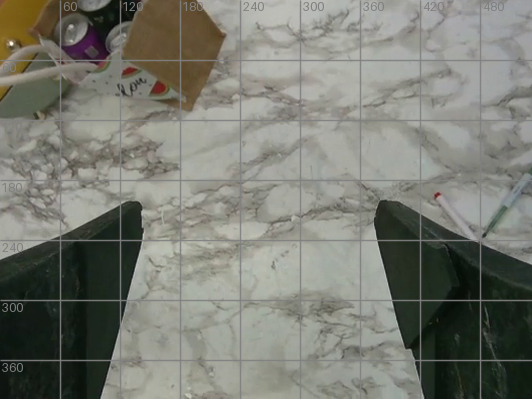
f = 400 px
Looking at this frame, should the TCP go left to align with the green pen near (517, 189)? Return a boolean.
false

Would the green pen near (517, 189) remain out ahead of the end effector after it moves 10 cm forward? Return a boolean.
true

